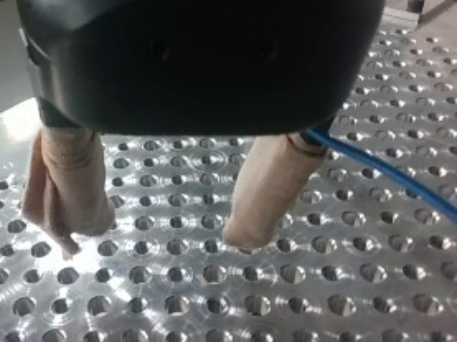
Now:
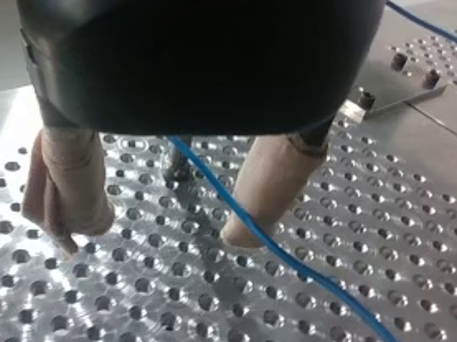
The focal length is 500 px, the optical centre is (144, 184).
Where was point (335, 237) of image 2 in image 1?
[447, 129]
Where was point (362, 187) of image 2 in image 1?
[450, 80]
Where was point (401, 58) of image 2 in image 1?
out of view
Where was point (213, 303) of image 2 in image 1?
[355, 218]
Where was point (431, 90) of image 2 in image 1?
out of view
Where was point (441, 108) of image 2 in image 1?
out of view
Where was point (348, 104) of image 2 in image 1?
[398, 13]
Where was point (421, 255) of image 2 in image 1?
out of view
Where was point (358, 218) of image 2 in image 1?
out of view
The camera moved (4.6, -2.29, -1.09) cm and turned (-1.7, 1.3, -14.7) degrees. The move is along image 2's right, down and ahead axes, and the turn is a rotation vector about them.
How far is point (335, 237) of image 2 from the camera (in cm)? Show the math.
In image 1: (447, 129)
Lens distortion: small
With the camera's turn undone = (447, 129) rotated by (1.7, -1.3, 14.7) degrees = (438, 191)
Parallax in x = 438 - 335 = 103 px
Pixels from centre = 438 - 144 = 294 px
Depth = (focal length * move right - pixels from centre * move ahead) / parallax = (500 * 4.6 - 294 * (-1.09)) / 103 = (2300 - (-320.46)) / 103 = 2620.46 / 103 = 25.4 cm
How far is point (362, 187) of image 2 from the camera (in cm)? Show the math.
In image 1: (450, 80)
Lens distortion: small
With the camera's turn undone = (450, 80) rotated by (1.7, -1.3, 14.7) degrees = (454, 145)
Parallax in x = 454 - 362 = 92 px
Pixels from centre = 454 - 144 = 310 px
Depth = (focal length * move right - pixels from centre * move ahead) / parallax = (500 * 4.6 - 310 * (-1.09)) / 92 = (2300 - (-337.9)) / 92 = 2637.9 / 92 = 28.7 cm
